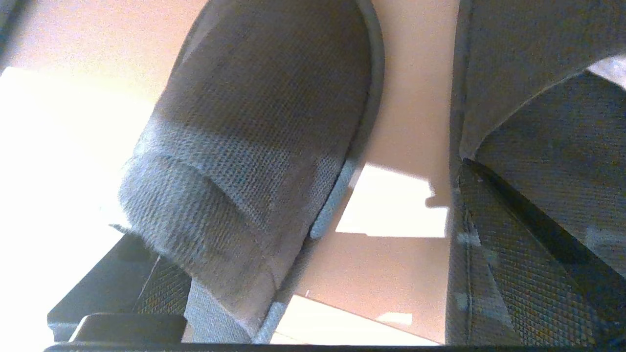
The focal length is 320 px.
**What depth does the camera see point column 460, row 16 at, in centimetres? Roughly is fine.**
14 cm

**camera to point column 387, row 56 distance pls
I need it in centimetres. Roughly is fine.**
15 cm

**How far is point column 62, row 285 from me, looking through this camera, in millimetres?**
242 mm

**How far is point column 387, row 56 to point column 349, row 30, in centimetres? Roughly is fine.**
2 cm

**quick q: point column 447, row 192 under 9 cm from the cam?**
nope

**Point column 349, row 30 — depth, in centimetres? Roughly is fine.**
14 cm

